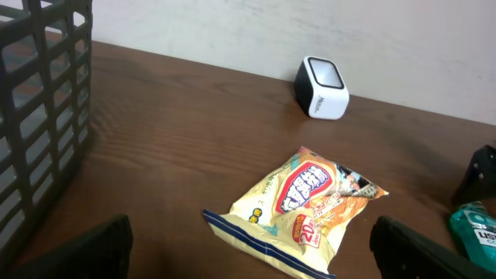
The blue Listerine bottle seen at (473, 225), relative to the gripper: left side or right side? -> Right.
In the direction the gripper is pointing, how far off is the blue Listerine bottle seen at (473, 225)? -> About 178 millimetres.
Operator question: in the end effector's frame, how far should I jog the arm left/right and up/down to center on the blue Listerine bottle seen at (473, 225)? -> Go 298 millimetres right and 176 millimetres down.
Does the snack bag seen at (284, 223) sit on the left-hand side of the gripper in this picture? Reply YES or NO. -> NO
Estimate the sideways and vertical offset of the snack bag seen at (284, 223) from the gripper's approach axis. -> Move the gripper 36 millimetres right and 115 millimetres down.
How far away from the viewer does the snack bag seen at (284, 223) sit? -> 253 millimetres from the camera.
